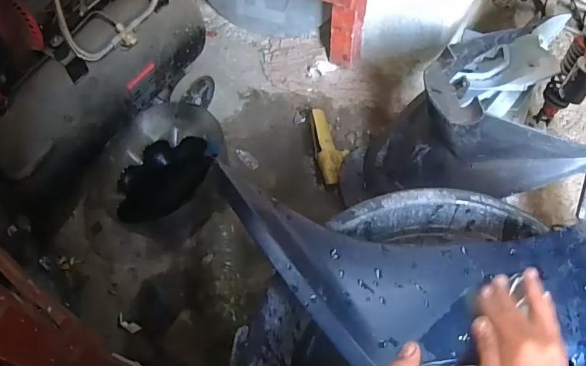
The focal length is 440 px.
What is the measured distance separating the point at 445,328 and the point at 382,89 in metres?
0.676

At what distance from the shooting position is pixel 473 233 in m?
0.533

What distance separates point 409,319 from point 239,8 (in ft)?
2.946

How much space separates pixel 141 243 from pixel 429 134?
575mm

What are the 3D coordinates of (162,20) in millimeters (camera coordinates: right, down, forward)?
(-255, -301, 762)

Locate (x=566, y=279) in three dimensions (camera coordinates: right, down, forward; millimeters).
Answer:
(286, 99, 393)

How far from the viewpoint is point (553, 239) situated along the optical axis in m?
0.434

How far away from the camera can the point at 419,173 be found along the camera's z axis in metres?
0.722

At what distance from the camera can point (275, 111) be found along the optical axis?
0.952 m

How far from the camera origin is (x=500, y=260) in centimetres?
41.4

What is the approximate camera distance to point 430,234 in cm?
55.6

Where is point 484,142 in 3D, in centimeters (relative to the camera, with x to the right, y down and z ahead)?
(27.6, -6.4, 60.3)

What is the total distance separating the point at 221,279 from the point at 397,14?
608 mm

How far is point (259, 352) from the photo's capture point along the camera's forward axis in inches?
16.78

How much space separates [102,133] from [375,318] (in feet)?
1.995

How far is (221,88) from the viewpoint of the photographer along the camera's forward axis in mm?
986

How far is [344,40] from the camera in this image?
2.873ft
